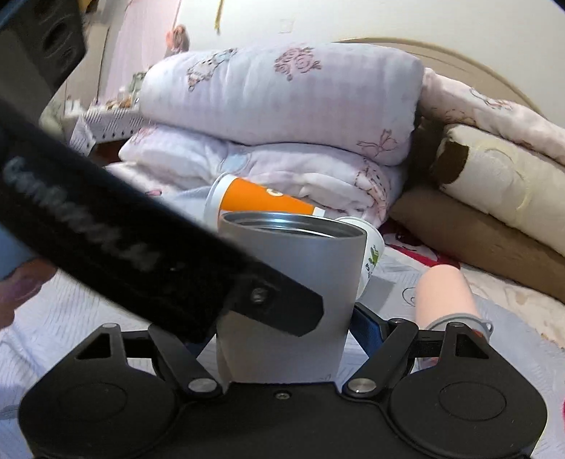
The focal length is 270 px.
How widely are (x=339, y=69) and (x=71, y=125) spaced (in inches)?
44.84

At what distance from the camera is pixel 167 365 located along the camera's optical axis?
61 mm

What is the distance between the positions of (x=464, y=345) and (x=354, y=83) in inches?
15.24

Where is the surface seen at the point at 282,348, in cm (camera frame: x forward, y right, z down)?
(10.1, 0.0, 4.8)

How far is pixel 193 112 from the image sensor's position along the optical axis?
0.493 meters

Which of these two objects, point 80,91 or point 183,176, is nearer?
point 183,176

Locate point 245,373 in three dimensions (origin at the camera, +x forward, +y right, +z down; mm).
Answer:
(104, -16, 62)

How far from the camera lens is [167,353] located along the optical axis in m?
0.066

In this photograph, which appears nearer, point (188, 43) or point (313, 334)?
point (313, 334)

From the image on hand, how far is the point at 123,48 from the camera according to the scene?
1.578 meters

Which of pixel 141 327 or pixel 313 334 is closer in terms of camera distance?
pixel 313 334

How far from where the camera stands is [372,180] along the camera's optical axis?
40.9 cm

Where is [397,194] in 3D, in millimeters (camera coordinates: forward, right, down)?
(516, 234, -73)

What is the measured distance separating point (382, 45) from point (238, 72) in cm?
64.2

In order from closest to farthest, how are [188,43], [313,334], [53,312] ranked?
[313,334]
[53,312]
[188,43]

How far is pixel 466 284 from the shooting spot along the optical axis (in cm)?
20.4

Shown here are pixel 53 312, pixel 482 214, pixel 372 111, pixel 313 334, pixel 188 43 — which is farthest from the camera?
pixel 188 43

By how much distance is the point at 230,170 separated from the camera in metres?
0.486

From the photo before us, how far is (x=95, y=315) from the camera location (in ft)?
0.586

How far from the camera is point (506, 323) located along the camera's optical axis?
0.779 feet

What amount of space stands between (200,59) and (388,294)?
22.78 inches

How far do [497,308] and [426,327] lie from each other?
0.673ft

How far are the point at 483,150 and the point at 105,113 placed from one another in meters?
1.323
